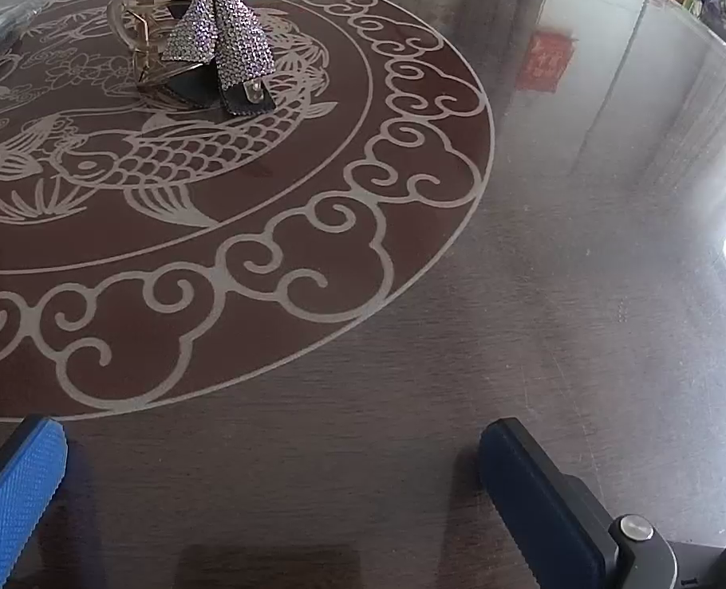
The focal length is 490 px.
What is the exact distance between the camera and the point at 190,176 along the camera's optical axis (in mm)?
169

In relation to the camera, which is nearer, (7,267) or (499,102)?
(7,267)

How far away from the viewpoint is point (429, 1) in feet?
0.977

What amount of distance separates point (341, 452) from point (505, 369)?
5.6 cm

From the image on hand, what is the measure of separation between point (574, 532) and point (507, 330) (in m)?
0.083

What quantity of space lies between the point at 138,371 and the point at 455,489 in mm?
93

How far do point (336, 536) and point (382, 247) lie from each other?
92 millimetres

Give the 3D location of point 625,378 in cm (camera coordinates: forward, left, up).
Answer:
(15.1, -9.2, -2.8)

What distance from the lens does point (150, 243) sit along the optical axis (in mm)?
150

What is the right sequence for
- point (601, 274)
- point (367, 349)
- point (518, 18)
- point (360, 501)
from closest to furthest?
point (360, 501), point (367, 349), point (601, 274), point (518, 18)

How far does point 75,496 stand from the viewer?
0.103m

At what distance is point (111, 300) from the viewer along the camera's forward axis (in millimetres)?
136

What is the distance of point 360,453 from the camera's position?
125 mm

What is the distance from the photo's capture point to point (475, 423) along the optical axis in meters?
0.134

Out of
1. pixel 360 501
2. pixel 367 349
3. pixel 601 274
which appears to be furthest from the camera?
pixel 601 274

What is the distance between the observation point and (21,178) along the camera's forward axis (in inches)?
6.16

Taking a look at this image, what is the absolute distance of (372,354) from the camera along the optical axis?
141 millimetres

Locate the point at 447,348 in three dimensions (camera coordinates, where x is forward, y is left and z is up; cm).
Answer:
(14.6, -2.6, -1.6)

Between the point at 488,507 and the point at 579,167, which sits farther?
the point at 579,167

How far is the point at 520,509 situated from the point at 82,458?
10.9 centimetres

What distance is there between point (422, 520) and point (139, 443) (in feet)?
0.250

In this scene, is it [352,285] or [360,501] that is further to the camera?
[352,285]

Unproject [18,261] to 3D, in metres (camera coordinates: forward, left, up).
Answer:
(0.136, 0.115, 0.011)
